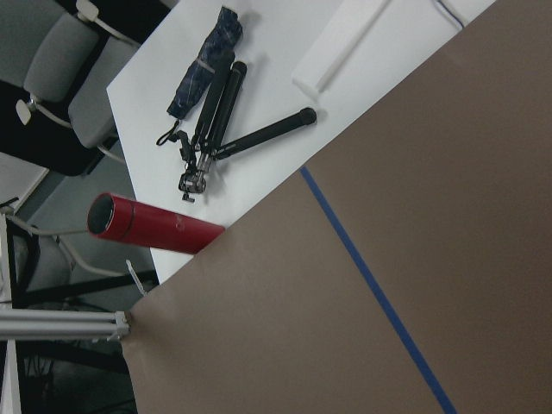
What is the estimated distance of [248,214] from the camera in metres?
0.544

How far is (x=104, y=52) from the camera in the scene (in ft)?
5.866

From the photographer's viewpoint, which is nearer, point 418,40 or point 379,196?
point 379,196

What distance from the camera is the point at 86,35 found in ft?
5.734

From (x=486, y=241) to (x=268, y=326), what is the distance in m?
0.258

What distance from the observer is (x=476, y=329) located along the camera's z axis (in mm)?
358

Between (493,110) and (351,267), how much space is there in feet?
0.698

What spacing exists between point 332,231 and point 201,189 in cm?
32.3

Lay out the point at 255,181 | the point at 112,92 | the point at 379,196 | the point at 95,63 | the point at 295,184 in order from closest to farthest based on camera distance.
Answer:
the point at 379,196 → the point at 295,184 → the point at 255,181 → the point at 112,92 → the point at 95,63

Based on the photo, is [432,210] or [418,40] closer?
[432,210]

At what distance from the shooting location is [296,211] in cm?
50.0

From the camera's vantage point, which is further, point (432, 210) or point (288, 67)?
point (288, 67)

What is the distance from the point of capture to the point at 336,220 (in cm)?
46.5

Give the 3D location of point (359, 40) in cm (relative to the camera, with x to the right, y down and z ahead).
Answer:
(13.0, -26.5, 63.1)

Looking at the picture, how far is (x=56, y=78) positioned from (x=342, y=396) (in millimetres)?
1921

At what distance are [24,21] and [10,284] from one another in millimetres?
1197

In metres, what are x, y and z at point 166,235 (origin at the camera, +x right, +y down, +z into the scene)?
(-0.152, 0.037, 0.555)

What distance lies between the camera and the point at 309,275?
1.534ft

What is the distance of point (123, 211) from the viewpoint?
19.96 inches

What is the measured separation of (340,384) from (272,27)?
631 millimetres

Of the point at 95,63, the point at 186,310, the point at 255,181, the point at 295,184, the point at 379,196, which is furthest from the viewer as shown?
the point at 95,63

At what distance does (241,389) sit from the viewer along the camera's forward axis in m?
0.485

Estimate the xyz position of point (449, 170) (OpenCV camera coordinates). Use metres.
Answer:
(0.174, -0.039, 0.404)
